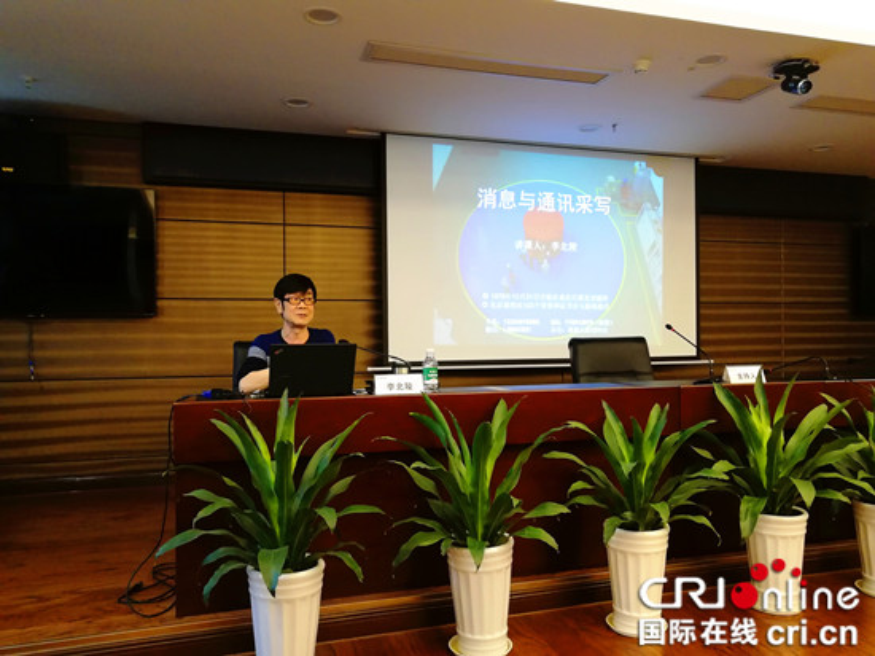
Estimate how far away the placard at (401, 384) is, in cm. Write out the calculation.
Opposite edges: (373, 385), (423, 383)
Actual size ≈ 20.5 cm
Size in pixels = √((423 - 373)² + (385 - 383)²) = 50 px
Focal length ≈ 680 px
Distance from the camera = focal length · actual size / size in pixels = 680 · 20.5 / 50 = 278.8 cm
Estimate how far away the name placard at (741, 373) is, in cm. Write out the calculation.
Opposite edges: (722, 375), (764, 374)
Actual size ≈ 20.5 cm
Size in pixels = √((764 - 722)² + (375 - 374)²) = 42 px
Distance from the camera = focal length · actual size / size in pixels = 680 · 20.5 / 42 = 331.9 cm
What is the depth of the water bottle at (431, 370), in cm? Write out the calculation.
Opposite edges: (429, 349), (431, 392)
Actual size ≈ 18.0 cm
Size in pixels = √((431 - 429)² + (392 - 349)²) = 43 px
Distance from the camera = focal length · actual size / size in pixels = 680 · 18.0 / 43 = 284.7 cm
